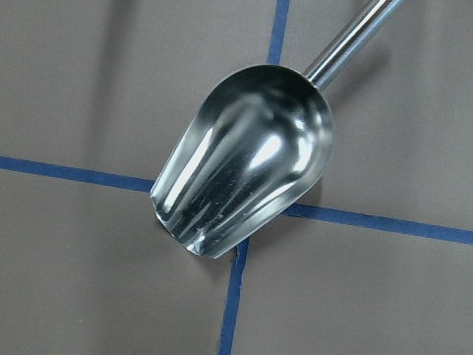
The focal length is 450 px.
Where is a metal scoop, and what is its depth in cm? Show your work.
Pixel: (255, 147)
Endpoints: (250, 67), (331, 148)
Span in pixels = √((331 - 250)² + (148 - 67)²) = 115 px
Real span ≈ 8.0 cm
Depth = focal length × real span / span in pixels = 450 × 8.0 / 115 = 31.3 cm
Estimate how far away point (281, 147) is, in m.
0.326
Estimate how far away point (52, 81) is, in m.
0.368
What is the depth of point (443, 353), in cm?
33.0
